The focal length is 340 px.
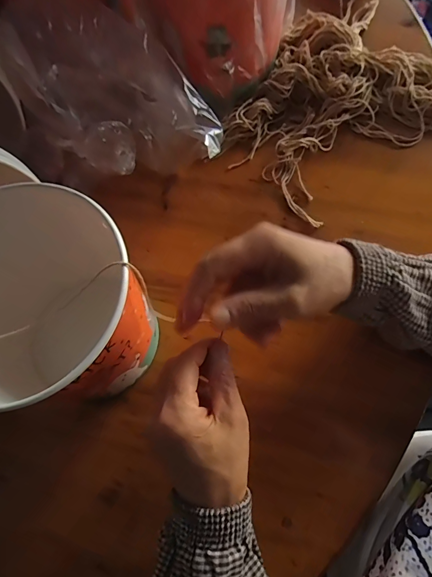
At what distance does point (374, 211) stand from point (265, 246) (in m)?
0.233

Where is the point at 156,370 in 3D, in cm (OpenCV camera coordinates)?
(-6.0, 8.5, 34.0)

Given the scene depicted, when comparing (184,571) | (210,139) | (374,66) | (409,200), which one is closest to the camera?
(184,571)

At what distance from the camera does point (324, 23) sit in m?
0.441

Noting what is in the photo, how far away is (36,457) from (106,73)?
1.195 ft

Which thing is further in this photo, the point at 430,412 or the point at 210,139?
the point at 430,412

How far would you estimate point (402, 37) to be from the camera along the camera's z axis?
478 mm

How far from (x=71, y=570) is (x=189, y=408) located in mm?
212

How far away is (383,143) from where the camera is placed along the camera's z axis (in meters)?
0.413

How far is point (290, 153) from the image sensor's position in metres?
0.418

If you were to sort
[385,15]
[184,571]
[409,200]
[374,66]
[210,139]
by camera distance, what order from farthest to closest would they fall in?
[385,15]
[374,66]
[409,200]
[210,139]
[184,571]

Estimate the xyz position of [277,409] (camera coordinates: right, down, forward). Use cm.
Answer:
(6.0, 11.8, 30.8)

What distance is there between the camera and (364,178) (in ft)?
1.303

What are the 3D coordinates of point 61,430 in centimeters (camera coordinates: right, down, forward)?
(-14.8, 13.8, 31.9)

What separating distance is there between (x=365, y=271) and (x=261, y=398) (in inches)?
6.28

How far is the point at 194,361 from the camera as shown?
0.734 feet

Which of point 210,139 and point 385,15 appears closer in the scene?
point 210,139

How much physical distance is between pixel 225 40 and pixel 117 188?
187mm

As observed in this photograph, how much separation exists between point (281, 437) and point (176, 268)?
0.208m

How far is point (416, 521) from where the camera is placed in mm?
195

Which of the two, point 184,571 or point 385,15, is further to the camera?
point 385,15

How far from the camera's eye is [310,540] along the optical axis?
0.262m

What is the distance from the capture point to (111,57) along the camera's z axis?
343mm
